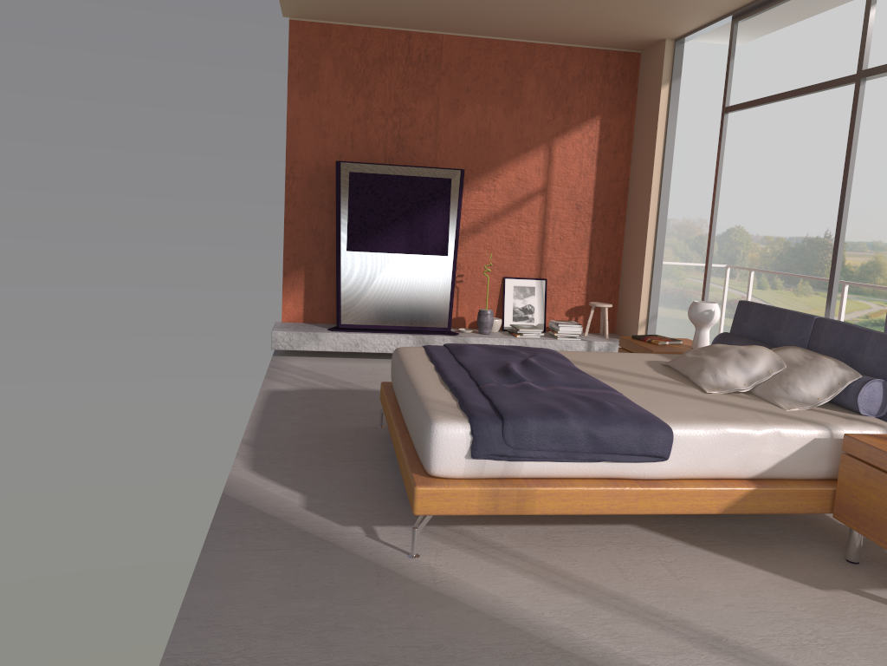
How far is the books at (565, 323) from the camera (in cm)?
770.3
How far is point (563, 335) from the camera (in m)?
7.711
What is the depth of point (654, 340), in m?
5.771
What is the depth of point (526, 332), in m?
7.677
